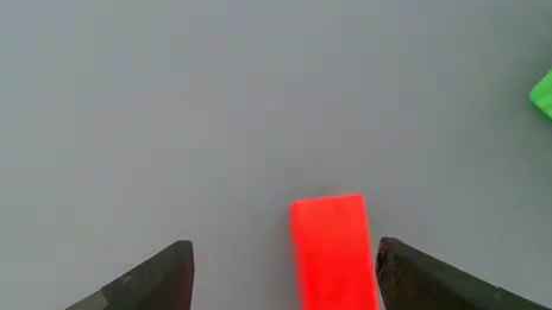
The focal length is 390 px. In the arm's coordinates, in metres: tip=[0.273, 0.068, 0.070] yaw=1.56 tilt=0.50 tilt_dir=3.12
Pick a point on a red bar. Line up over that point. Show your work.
Red bar: pixel (334, 270)
Spot straight below the gripper: (269, 258)
Gap right in the image ≈ 0.025 m
Gap up in the image ≈ -0.005 m
Image right, in the arm's axes = (cos(yaw), sin(yaw)) = (cos(1.56), sin(1.56)) = (0.011, 1.000)
Image up, in the arm's axes = (-sin(yaw), cos(yaw)) = (-1.000, 0.011)
Move = gap right × image right + gap up × image up = 0.025 × (0.011, 1.000) + (-0.005) × (-1.000, 0.011) = (0.005, 0.025) m
Target = tip + move = (0.273, 0.068) + (0.005, 0.025) = (0.278, 0.093) m
Length of the move = √(0.005² + 0.025²) = 0.025 m
Lined up already (within 0.02 m)? 0.025 ≥ 0.02, so no
